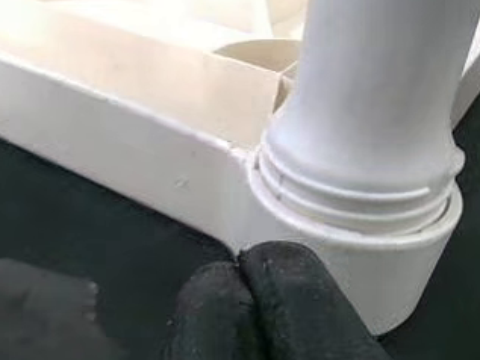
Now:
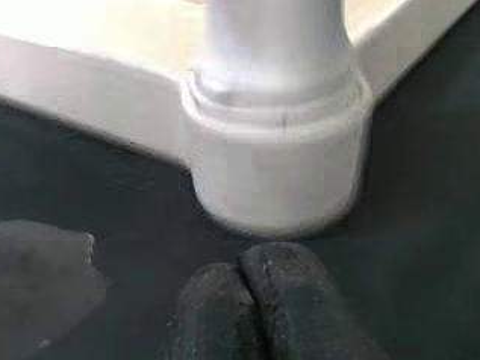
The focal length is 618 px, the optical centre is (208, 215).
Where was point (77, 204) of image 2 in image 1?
[75, 247]
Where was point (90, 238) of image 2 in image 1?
[92, 287]
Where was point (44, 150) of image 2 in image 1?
[37, 179]
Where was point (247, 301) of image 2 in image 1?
on the gripper
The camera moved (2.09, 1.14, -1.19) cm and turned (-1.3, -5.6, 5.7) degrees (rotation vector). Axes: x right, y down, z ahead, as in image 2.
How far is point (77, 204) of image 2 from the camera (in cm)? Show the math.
Match in image 1: (75, 247)
Lens distortion: small
With the camera's turn undone = (75, 247) rotated by (1.3, 5.6, -5.7) degrees = (140, 242)
Shift in x = 140 − 77 = 63 px
Pixels from centre = 140 − 208 = -68 px
Depth = (focal length × move right − pixels from centre × move ahead) ÷ shift = (618 × 2.09 − (-68) × (-1.19)) ÷ 63 = (1291.62 − 80.92) ÷ 63 = 1210.7 ÷ 63 = 19.2 cm
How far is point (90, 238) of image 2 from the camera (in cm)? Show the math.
Match in image 1: (92, 287)
Lens distortion: small
With the camera's turn undone = (92, 287) rotated by (1.3, 5.6, -5.7) degrees = (161, 280)
Shift in x = 161 − 90 = 71 px
Pixels from centre = 161 − 208 = -47 px
Depth = (focal length × move right − pixels from centre × move ahead) ÷ shift = (618 × 2.09 − (-47) × (-1.19)) ÷ 71 = (1291.62 − 55.93) ÷ 71 = 1235.69 ÷ 71 = 17.4 cm
